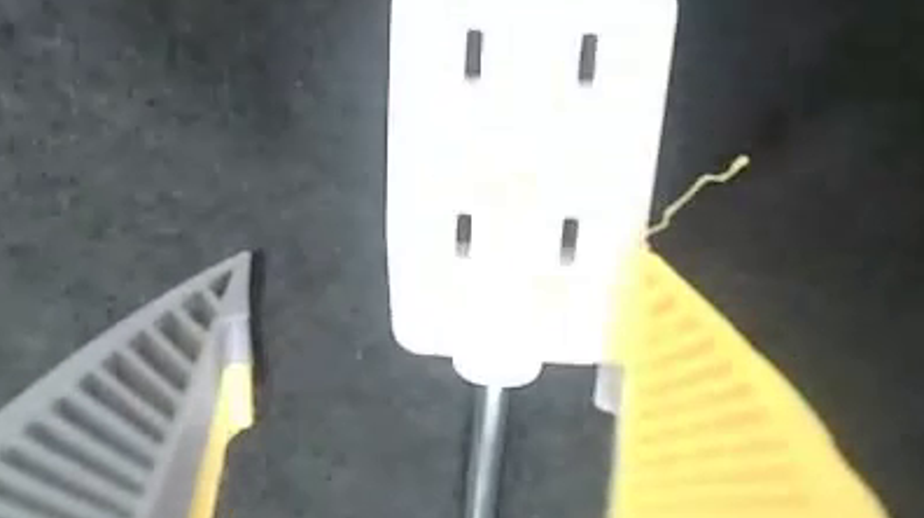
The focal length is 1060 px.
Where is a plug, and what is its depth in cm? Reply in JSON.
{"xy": [530, 40], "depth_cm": 11.1}
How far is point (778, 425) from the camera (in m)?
0.096
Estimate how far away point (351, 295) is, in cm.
15.3
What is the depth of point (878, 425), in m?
0.154
